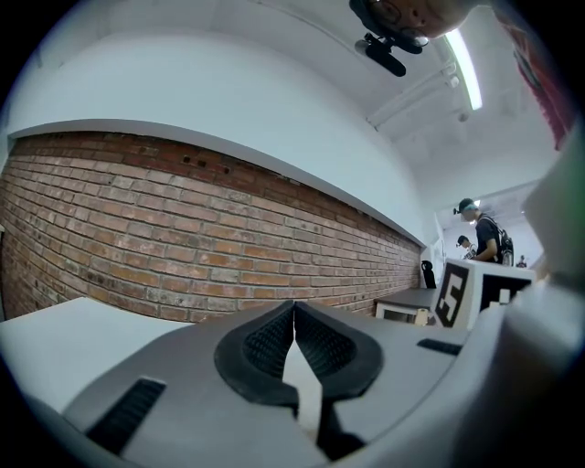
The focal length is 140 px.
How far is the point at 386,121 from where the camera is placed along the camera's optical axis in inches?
54.43

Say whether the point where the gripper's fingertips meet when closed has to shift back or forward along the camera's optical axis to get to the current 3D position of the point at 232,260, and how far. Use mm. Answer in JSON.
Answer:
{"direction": "forward", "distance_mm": 443}

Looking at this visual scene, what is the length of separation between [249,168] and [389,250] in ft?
4.929

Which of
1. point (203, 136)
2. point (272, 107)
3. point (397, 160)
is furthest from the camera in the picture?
point (397, 160)

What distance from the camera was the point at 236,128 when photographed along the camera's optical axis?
1.672 feet

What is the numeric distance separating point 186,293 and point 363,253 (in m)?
1.137

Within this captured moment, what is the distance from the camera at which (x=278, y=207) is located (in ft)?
2.317

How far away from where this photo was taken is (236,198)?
0.605m

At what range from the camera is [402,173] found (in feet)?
5.644

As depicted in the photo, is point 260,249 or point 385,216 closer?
point 260,249

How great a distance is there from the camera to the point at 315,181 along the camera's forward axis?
0.733m

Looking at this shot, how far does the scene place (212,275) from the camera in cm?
50.3

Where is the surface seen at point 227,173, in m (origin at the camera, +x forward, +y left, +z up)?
(0.598, 0.313, 0.292)

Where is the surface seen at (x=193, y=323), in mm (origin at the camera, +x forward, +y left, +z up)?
(427, 396, -360)

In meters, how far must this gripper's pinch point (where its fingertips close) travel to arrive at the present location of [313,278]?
0.674

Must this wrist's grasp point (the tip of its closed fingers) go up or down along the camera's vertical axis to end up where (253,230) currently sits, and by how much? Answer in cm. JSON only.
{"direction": "up", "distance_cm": 6.7}

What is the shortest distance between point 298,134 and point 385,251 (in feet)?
4.227

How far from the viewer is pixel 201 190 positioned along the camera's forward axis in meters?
0.531

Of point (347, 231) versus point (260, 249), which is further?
point (347, 231)

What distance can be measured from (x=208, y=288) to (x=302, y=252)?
0.475 meters

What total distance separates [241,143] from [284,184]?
312mm

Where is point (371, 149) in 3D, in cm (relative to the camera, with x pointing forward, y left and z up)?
(121.2, -83.9, 89.4)

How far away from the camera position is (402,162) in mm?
1925

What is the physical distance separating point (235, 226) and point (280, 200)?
27.1 centimetres

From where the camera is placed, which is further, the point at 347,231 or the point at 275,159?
the point at 347,231

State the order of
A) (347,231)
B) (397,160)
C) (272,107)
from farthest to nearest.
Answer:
(397,160) → (347,231) → (272,107)

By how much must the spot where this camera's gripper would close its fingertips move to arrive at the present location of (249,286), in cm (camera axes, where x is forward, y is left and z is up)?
(46.0, 19.3, -17.9)
